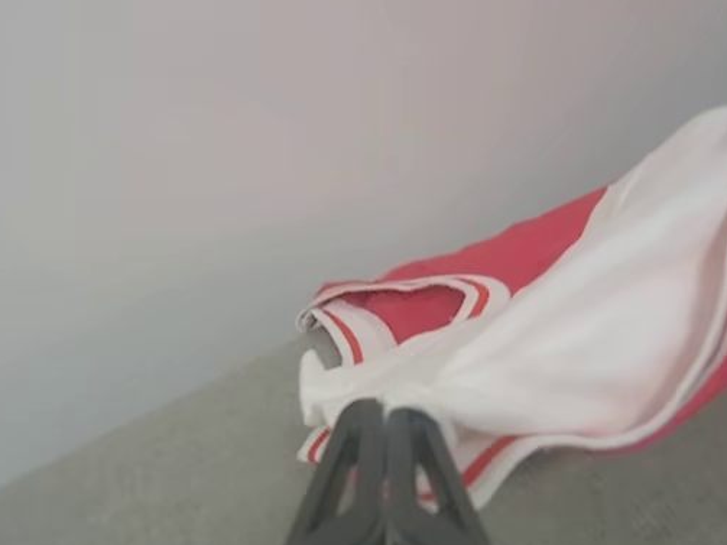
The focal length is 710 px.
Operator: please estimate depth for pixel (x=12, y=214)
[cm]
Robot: 39.7 centimeters
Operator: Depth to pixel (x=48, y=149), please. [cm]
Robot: 38.1 centimeters
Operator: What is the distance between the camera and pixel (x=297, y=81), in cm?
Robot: 39.7 centimeters
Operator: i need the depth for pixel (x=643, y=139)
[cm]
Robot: 49.1 centimeters
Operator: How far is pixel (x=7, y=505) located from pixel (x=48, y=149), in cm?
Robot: 19.0 centimeters
